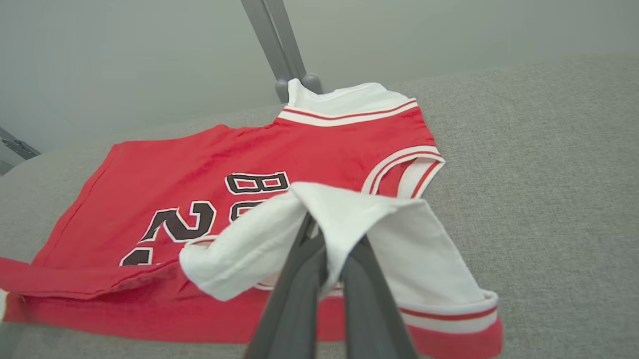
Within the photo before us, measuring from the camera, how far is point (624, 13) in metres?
0.46

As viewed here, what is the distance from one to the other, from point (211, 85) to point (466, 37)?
22.31 inches

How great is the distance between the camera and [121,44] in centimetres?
61.6

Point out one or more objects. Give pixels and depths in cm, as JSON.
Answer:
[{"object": "metal post", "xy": [269, 27], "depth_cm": 56.1}, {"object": "white sleeve", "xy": [355, 215], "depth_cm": 8.9}]

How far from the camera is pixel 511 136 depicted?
25.2 cm

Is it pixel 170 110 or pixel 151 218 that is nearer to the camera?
pixel 151 218

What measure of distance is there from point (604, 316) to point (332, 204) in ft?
0.63

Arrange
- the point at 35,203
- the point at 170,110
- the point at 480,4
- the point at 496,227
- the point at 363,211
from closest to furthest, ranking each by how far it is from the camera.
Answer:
1. the point at 363,211
2. the point at 496,227
3. the point at 35,203
4. the point at 480,4
5. the point at 170,110

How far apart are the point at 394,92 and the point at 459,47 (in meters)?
0.33

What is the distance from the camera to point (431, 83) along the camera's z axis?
1.136ft

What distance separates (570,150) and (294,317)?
0.914 ft

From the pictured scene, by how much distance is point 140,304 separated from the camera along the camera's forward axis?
0.23m

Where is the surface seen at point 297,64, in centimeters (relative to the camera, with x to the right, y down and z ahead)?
(-4.9, -25.4, 61.9)

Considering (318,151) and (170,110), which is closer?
(318,151)

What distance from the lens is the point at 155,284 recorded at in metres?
0.23

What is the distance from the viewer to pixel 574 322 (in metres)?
0.16

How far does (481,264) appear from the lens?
192 millimetres

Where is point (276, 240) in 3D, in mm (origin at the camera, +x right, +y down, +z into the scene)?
(-19, 27, 126)
